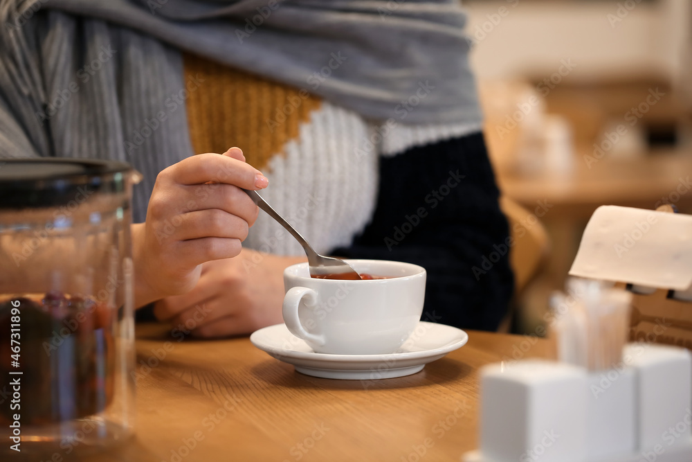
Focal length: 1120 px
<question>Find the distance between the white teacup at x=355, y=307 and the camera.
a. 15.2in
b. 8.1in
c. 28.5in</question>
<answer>c.</answer>
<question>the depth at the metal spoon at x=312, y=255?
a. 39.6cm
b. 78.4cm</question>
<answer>b.</answer>
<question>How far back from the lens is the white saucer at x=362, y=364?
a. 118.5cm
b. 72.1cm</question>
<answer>b.</answer>
